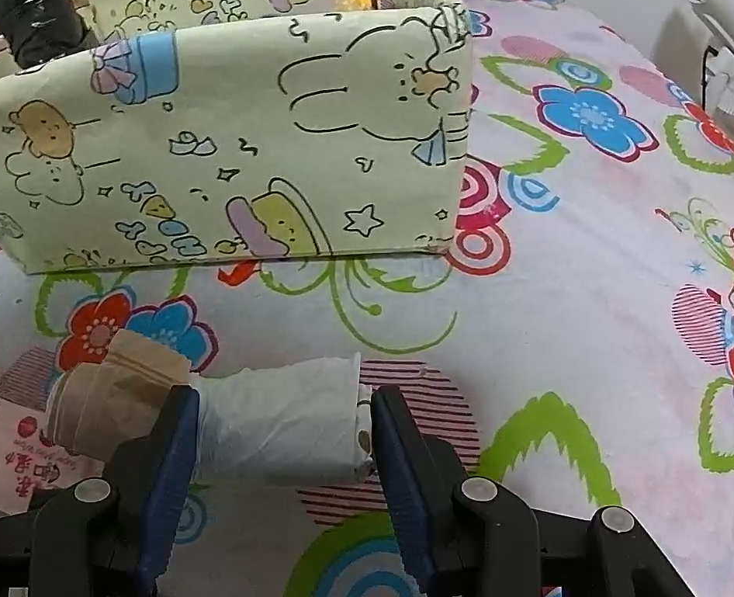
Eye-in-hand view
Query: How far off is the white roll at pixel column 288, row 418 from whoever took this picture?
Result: 4.3 inches.
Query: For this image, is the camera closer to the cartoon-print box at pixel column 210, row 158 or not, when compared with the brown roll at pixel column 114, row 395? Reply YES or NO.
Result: NO.
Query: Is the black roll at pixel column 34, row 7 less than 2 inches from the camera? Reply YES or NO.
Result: NO.
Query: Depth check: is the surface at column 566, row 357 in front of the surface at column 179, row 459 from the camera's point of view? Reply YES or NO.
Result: NO.
